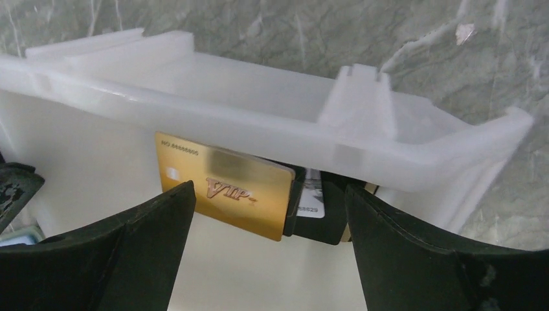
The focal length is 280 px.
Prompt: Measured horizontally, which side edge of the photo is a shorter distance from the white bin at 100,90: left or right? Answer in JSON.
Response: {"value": "left"}

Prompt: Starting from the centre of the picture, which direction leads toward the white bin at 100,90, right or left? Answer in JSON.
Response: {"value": "left"}

